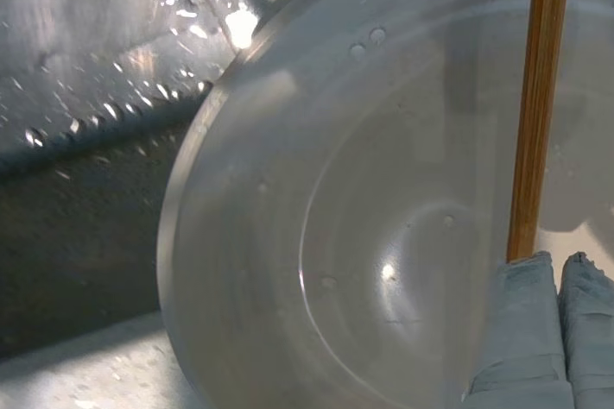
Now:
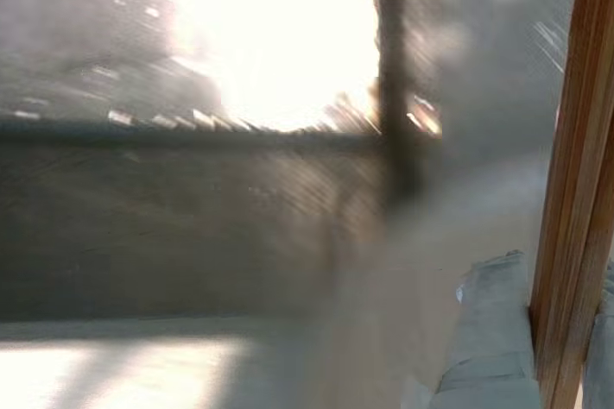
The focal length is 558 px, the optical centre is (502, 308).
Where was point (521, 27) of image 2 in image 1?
out of view
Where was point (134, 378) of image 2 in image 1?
out of view
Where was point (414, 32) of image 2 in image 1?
out of view
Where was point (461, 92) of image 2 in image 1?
out of view
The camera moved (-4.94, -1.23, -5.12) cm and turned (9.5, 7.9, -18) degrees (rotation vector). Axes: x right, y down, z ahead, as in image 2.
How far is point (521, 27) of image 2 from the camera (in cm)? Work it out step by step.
In image 1: out of view, so can't triangulate
Depth by eye ≈ 17.6 cm
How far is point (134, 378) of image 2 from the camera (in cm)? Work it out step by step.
In image 1: out of view, so can't triangulate
Depth by eye ≈ 21.2 cm
